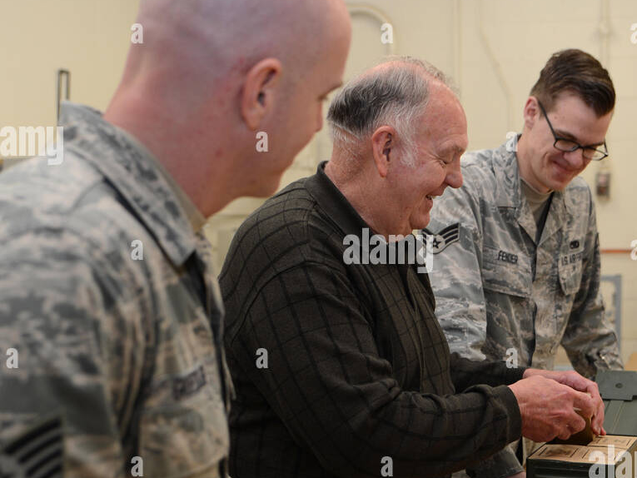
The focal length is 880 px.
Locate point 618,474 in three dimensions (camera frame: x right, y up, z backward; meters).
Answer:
(0.45, -0.35, -1.27)

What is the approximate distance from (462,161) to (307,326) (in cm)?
103

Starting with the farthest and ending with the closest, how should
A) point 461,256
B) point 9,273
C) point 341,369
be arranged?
point 461,256 → point 341,369 → point 9,273

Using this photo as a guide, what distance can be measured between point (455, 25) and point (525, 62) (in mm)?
398

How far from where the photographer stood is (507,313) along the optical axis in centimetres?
209

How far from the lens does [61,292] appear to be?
0.62 m

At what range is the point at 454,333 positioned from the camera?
71.6 inches

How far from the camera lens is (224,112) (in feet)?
2.58

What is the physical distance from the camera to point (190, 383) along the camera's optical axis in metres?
0.75

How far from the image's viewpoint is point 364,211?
149 centimetres

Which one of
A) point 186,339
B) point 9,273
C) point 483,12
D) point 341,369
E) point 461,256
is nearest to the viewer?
point 9,273

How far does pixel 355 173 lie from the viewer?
4.94 ft

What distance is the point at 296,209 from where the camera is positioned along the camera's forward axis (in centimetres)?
142

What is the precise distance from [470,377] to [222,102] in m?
1.08

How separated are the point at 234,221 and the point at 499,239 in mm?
2737

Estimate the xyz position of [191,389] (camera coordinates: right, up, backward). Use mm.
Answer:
(-108, -128, -746)

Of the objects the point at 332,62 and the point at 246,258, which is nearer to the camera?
the point at 332,62

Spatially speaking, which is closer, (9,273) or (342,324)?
(9,273)

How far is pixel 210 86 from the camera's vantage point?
2.56 ft

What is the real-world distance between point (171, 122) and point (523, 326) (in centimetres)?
154

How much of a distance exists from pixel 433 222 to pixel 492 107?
249 centimetres

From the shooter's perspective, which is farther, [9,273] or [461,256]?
[461,256]

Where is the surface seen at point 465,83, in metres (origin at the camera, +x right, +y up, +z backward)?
(0.74, 0.77, -4.37)
